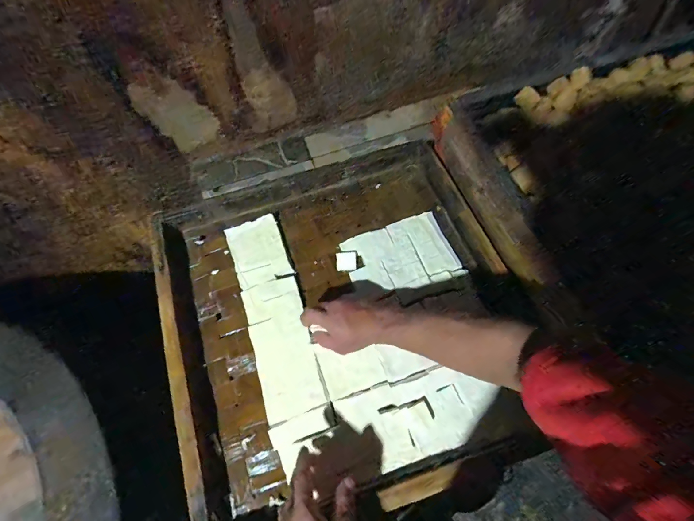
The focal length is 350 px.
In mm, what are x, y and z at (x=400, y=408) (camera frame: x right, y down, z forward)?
(86, 240, 563)

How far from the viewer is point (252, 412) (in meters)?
0.592

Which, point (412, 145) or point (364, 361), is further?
point (412, 145)

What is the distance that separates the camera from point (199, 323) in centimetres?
65.1

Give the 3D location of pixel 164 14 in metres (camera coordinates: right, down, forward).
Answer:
(-0.397, -0.535, 0.757)

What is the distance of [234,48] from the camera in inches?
32.36

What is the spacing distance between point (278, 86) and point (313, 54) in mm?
121

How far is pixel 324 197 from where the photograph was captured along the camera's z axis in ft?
2.475

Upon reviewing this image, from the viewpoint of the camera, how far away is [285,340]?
619mm

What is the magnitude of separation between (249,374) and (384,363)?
0.787ft

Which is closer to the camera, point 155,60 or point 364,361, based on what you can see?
point 364,361

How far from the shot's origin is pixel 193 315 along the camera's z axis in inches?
25.76

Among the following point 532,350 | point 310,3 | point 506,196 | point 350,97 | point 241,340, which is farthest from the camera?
point 350,97

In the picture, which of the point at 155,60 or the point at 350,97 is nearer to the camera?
the point at 155,60

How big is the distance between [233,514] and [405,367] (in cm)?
34.3

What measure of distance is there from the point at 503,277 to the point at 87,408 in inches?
33.54

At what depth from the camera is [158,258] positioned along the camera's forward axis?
65.4cm

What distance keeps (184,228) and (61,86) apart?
0.397 m

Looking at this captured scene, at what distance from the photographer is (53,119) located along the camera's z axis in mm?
758

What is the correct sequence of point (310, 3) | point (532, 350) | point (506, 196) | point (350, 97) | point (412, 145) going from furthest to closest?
point (350, 97)
point (310, 3)
point (412, 145)
point (506, 196)
point (532, 350)

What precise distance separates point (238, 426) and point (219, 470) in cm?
6.6

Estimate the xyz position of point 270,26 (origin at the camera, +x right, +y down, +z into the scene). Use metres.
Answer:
(-0.183, -0.559, 0.830)

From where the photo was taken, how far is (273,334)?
625mm
